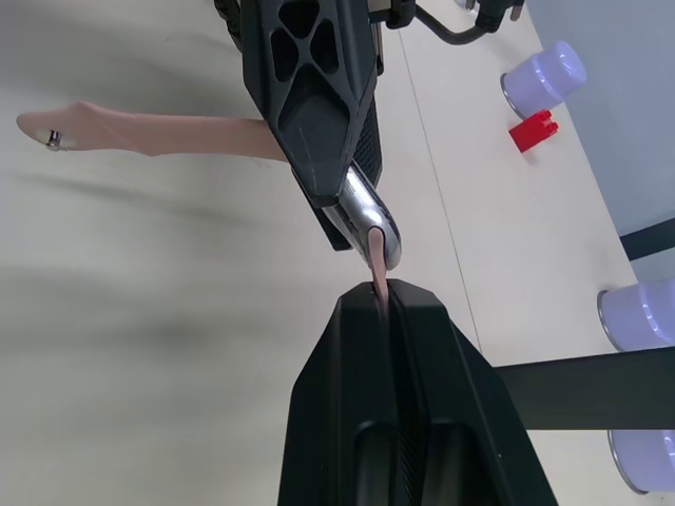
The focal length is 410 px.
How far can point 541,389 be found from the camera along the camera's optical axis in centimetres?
20.9

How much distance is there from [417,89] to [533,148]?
0.663 ft

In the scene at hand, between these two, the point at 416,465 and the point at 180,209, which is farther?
the point at 180,209

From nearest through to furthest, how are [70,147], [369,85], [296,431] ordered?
[296,431] → [369,85] → [70,147]

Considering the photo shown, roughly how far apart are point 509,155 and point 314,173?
0.432m

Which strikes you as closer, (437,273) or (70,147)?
(70,147)

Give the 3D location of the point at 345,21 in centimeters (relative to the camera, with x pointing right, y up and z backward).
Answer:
(0.1, 4.6, -8.2)

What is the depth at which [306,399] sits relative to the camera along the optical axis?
6.5 cm

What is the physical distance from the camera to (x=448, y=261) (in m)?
0.326

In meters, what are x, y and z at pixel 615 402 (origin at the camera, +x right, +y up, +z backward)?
(0.123, -0.066, -0.185)

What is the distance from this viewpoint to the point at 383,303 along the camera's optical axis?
0.263ft

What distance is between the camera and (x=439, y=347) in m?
0.067

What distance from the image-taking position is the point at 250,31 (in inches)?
3.41

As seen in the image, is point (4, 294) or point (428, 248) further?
point (428, 248)

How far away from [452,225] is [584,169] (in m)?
0.360

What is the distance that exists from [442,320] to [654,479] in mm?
405

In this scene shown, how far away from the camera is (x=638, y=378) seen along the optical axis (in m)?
0.170

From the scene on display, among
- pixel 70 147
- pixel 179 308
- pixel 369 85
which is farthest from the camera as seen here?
pixel 179 308

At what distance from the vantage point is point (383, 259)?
0.089 metres

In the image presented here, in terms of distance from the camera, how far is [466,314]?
0.316m

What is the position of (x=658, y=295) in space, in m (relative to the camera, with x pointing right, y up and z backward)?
(0.317, -0.041, -0.409)

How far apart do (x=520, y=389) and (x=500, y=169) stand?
0.280 metres

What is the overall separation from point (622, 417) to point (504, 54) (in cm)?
51.3
